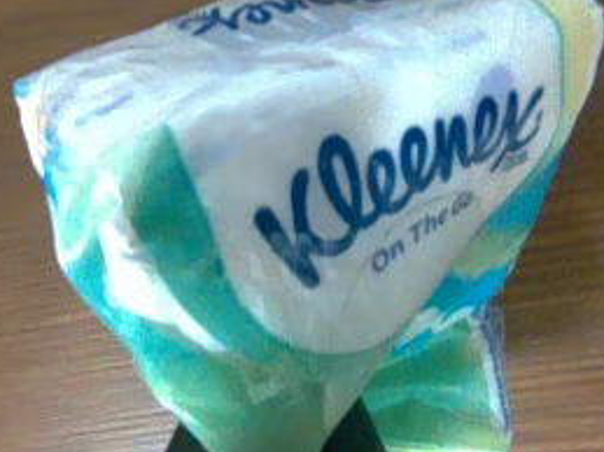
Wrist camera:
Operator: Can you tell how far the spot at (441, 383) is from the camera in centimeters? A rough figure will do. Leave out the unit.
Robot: 10
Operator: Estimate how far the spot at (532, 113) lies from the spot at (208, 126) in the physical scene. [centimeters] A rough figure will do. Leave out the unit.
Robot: 3
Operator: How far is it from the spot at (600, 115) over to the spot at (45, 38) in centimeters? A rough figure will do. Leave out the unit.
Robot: 10
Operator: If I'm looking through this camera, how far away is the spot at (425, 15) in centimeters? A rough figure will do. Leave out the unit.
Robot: 7
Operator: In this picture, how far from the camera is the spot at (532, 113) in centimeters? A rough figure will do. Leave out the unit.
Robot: 8
